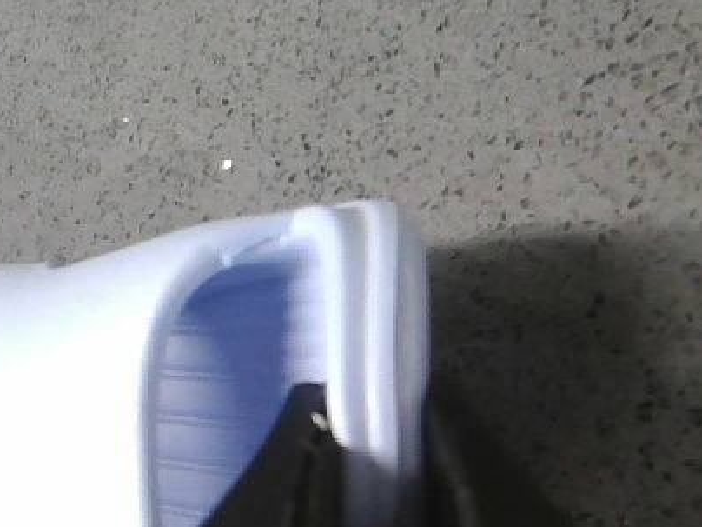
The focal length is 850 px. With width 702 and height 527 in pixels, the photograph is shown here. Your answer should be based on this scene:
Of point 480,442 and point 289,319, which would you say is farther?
point 289,319

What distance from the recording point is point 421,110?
0.750 ft

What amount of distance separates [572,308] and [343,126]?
91 mm

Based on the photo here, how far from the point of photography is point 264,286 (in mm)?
129

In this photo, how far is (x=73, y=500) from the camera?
0.403 ft

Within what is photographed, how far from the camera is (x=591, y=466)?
0.17 meters

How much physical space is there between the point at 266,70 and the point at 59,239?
0.10 m

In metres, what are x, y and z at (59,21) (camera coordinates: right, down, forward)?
(-0.123, -0.102, 0.360)

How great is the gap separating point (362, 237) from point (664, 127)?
0.335ft

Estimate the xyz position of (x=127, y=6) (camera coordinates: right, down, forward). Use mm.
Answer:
(-88, -101, 333)

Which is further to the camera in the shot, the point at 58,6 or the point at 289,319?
the point at 58,6

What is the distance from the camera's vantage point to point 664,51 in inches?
7.55

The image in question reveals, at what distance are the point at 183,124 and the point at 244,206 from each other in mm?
49

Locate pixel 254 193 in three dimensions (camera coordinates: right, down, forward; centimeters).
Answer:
(-2.9, -2.1, 25.7)

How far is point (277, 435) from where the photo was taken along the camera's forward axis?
9.8cm

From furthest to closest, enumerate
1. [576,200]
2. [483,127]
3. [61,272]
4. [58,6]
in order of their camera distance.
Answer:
[58,6] → [483,127] → [576,200] → [61,272]

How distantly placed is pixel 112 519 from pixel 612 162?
0.13m

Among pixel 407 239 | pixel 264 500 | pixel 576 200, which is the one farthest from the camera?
pixel 576 200

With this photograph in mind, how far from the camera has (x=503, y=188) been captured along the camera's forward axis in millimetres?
206

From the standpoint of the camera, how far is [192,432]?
13.5 cm

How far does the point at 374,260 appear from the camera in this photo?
11.1cm

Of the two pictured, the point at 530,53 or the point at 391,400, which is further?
the point at 530,53

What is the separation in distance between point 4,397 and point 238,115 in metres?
0.16
